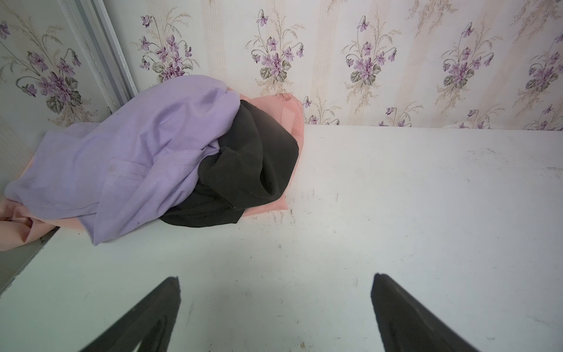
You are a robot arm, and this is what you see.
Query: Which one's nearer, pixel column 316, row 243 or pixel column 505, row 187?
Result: Pixel column 316, row 243 is closer.
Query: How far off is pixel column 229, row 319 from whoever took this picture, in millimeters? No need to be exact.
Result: 188 mm or so.
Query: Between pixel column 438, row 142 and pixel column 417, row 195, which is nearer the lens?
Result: Should be pixel column 417, row 195.
